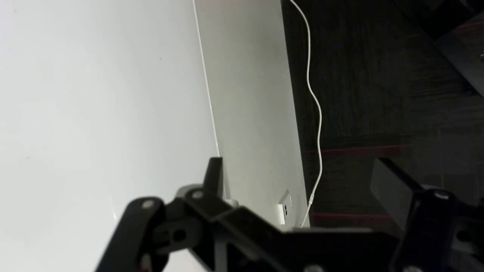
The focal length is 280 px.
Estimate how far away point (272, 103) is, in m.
1.00
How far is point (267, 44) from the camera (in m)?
1.02
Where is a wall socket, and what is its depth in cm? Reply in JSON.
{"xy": [284, 206], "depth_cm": 96.7}
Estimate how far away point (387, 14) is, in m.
1.19
